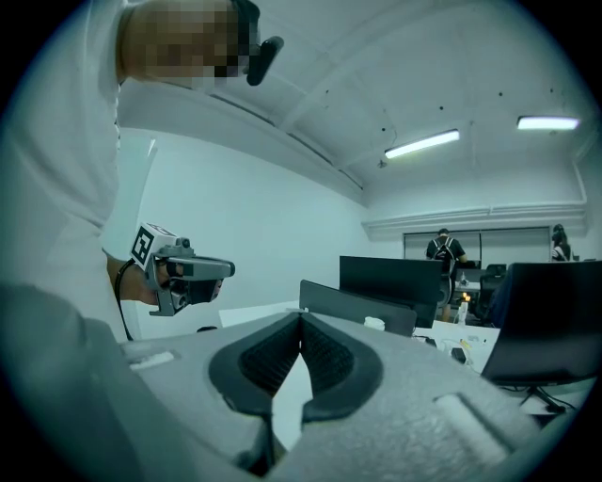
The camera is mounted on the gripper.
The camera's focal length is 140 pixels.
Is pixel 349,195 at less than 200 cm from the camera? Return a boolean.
false

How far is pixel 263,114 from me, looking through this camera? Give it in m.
1.970 m

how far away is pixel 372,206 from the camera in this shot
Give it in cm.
355.0 cm

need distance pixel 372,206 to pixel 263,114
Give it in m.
3.299 m

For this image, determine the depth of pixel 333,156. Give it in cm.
300.4 cm

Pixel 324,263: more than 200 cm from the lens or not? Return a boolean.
true

